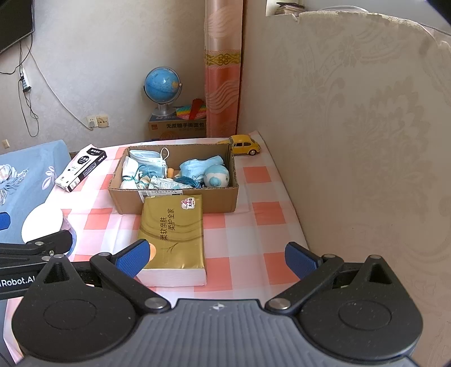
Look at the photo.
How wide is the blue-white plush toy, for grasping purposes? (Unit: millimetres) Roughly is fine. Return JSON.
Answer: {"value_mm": 45}
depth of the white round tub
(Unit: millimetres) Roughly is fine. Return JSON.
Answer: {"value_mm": 266}
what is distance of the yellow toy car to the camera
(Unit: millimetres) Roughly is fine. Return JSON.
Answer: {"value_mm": 506}
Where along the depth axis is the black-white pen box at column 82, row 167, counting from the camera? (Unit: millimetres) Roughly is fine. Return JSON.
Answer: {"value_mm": 452}
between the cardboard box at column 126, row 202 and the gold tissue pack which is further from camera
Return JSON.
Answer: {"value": "cardboard box"}
